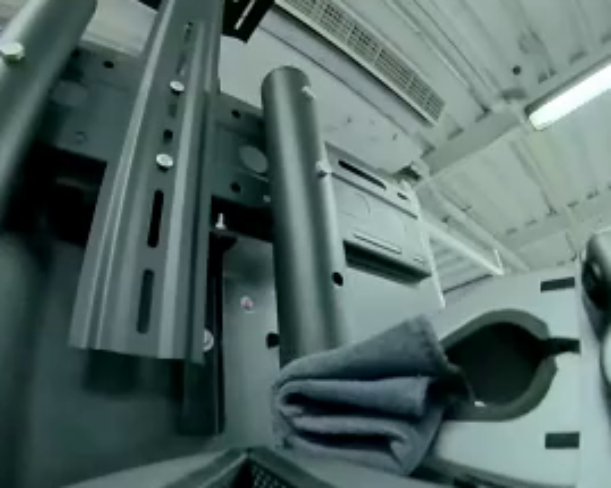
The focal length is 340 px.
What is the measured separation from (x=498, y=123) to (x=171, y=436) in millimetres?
2494

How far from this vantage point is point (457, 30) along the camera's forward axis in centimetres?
165.2

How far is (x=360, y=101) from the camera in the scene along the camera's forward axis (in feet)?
5.46

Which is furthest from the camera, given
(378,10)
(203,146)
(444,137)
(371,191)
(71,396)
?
(444,137)

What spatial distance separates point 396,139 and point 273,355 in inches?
72.36

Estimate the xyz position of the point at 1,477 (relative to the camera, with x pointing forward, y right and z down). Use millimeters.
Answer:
(113, -158, 125)

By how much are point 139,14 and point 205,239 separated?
5.801ft

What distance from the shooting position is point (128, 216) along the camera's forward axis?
0.620 feet

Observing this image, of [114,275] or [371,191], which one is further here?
[371,191]

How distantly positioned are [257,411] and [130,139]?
0.22 meters

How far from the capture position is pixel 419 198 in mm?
2346

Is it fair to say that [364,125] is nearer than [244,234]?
No

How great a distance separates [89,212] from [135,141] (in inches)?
2.42

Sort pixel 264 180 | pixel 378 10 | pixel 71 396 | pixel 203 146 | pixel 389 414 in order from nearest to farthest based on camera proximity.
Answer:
1. pixel 389 414
2. pixel 71 396
3. pixel 203 146
4. pixel 264 180
5. pixel 378 10

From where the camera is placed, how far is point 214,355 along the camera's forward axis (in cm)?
23.5

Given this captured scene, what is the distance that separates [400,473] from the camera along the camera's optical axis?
0.358 ft

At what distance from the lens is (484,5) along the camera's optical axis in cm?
153.6

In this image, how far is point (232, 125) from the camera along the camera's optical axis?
0.30 metres

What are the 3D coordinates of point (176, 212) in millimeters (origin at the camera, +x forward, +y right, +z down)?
(213, -84, -22)

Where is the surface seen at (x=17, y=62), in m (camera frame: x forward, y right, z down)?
(0.135, -0.149, -0.104)

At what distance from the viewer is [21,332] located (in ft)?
0.52

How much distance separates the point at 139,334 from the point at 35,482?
106mm
